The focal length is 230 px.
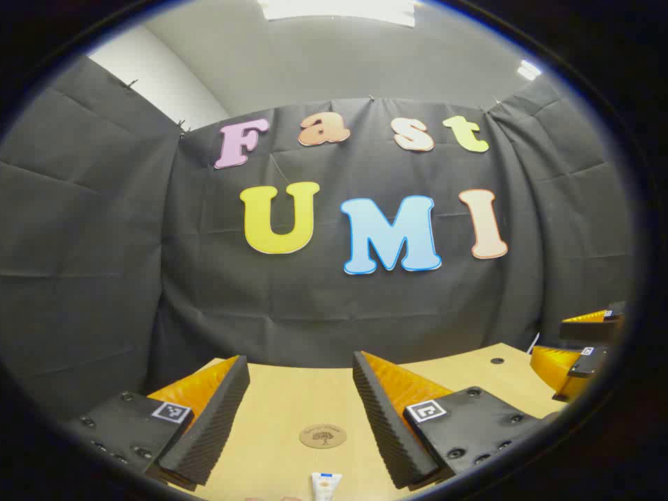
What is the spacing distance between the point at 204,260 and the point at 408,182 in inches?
42.81

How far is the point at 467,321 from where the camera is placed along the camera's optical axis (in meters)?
0.868

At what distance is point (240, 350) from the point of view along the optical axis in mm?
863

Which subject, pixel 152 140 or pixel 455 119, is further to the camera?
pixel 455 119

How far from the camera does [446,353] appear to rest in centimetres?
85.0

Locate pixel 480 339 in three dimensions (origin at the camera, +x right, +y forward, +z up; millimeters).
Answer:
(748, 843, -486)

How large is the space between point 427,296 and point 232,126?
5.091 feet

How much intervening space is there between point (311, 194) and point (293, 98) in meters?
2.035

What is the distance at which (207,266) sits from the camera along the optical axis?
94.5 cm

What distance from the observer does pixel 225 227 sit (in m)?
0.989

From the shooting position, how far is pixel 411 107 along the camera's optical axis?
1.068m

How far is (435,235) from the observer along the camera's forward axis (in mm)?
947

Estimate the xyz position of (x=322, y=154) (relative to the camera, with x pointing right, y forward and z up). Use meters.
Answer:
(-0.045, 1.050, 0.559)

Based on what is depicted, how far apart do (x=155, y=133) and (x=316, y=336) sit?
5.355 feet

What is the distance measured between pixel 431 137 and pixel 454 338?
1.188 metres

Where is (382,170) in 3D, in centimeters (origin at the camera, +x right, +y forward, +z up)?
(24.6, 101.0, 43.9)

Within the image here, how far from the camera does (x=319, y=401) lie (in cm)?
49.4

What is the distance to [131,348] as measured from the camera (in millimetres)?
589

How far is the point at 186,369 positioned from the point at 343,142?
161.9 centimetres

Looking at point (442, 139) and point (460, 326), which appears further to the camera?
point (442, 139)
